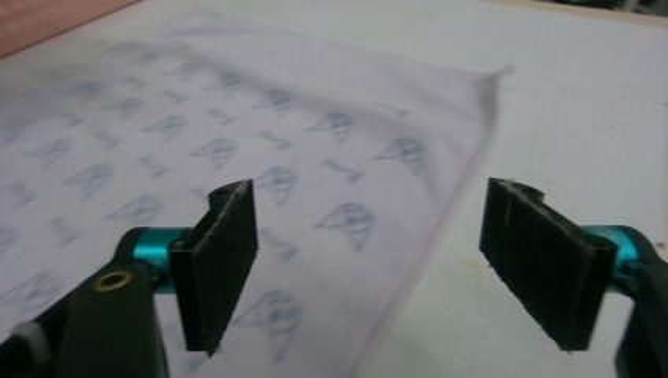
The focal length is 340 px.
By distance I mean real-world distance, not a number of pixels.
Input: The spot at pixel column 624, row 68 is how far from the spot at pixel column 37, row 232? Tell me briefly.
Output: Looks like 415 mm.
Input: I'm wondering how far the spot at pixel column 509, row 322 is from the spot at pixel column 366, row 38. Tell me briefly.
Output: It comes to 270 mm.
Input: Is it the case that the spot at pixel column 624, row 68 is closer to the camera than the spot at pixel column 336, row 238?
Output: no
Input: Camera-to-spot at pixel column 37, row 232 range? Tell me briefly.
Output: Maybe 196 mm.
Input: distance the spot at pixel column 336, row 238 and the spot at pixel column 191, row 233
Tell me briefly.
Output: It's about 109 mm.
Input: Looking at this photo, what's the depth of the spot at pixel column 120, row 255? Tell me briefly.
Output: That's 74 mm.
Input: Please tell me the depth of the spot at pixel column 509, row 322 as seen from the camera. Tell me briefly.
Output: I'd say 143 mm.
